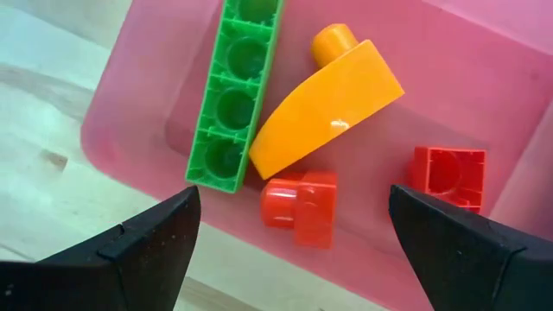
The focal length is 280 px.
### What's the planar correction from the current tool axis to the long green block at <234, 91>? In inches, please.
Go 1.4 in to the left and 1.3 in up.

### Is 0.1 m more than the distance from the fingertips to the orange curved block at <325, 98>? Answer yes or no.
Yes

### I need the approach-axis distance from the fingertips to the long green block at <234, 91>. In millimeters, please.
Roughly 74 mm ahead of the tips.

